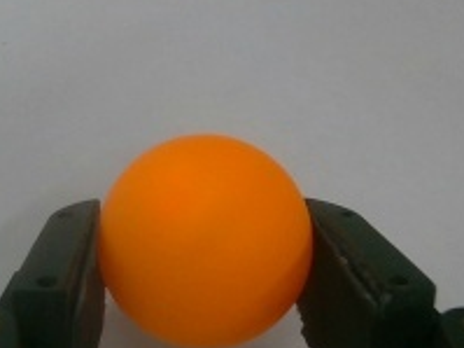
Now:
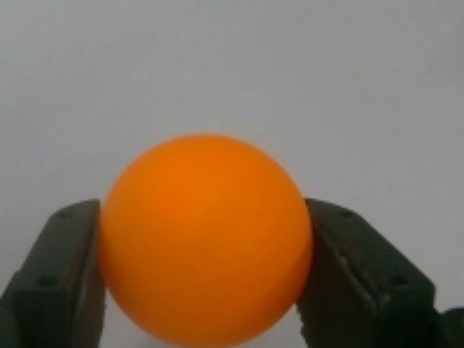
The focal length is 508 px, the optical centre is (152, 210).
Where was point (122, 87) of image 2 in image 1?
[155, 77]
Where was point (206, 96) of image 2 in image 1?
[257, 91]
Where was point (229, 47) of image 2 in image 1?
[283, 33]
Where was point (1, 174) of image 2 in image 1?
[2, 181]
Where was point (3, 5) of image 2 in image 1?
out of view
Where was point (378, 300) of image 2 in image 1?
on the gripper
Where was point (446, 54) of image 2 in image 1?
out of view
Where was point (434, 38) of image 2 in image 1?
out of view
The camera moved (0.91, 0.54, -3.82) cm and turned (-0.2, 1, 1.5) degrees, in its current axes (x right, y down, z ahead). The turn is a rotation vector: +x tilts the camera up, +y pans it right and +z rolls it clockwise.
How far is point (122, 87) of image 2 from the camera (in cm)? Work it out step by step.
In image 1: (155, 77)
Lens distortion: small
Without the rotation = (155, 77) rotated by (0.2, -1, -1.5) degrees = (143, 75)
Parallax in x = 143 − 122 = 21 px
Pixels from centre = 143 − 152 = -9 px
Depth = (focal length × move right − pixels from centre × move ahead) / parallax = (508 × 0.91 − (-9) × (-3.82)) / 21 = (462.28 − 34.38) / 21 = 427.9 / 21 = 20.4 cm
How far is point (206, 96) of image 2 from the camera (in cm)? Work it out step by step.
In image 1: (257, 91)
Lens distortion: small
Without the rotation = (257, 91) rotated by (0.2, -1, -1.5) degrees = (245, 87)
Parallax in x = 245 − 206 = 39 px
Pixels from centre = 245 − 152 = 93 px
Depth = (focal length × move right − pixels from centre × move ahead) / parallax = (508 × 0.91 − 93 × (-3.82)) / 39 = (462.28 − (-355.26)) / 39 = 817.54 / 39 = 21.0 cm
